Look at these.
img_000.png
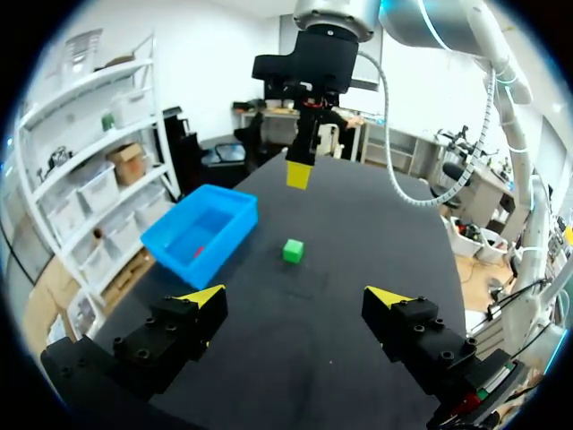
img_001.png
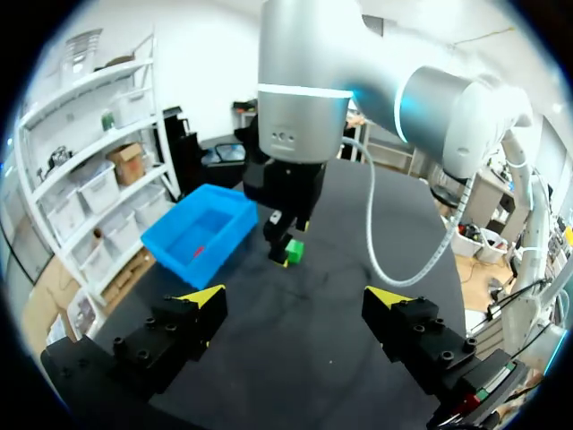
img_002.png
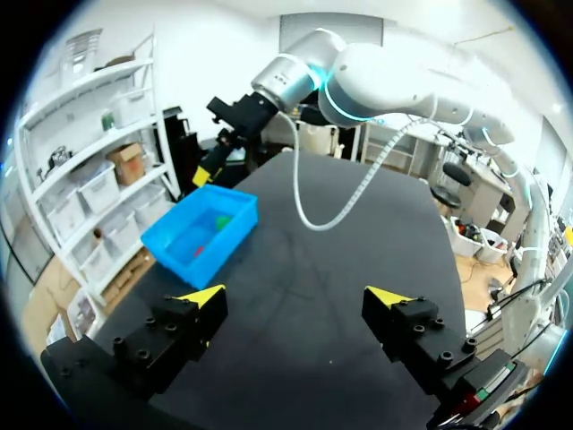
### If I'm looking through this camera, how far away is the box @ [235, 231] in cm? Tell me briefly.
36.3 cm.

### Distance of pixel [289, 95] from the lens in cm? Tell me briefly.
26.1 cm, roughly.

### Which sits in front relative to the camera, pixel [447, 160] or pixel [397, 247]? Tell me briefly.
Pixel [397, 247] is closer.

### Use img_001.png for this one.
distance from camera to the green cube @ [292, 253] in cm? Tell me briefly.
Roughly 34.8 cm.

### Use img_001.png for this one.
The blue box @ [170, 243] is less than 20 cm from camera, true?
No

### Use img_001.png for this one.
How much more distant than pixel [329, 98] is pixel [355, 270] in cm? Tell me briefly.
21.3 cm behind.

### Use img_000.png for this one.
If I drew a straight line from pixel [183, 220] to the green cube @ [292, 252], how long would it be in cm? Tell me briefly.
27.5 cm or so.

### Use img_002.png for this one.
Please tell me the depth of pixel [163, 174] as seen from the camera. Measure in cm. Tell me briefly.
132.4 cm or so.

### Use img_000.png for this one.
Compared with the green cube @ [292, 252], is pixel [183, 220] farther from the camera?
Yes

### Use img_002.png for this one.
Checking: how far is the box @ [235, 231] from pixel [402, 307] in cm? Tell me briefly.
Roughly 33.8 cm in a straight line.

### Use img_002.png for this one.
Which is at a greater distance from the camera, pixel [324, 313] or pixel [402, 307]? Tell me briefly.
My answer is pixel [324, 313].

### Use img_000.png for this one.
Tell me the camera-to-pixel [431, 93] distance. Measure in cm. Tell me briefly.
That's 194.8 cm.

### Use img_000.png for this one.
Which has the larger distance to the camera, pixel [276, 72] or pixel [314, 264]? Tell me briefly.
Looks like pixel [314, 264].

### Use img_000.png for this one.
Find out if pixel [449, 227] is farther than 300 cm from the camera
No

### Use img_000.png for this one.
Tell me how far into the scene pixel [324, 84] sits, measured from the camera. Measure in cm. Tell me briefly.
Around 15.0 cm.

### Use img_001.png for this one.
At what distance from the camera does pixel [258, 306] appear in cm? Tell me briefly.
The depth is 28.5 cm.

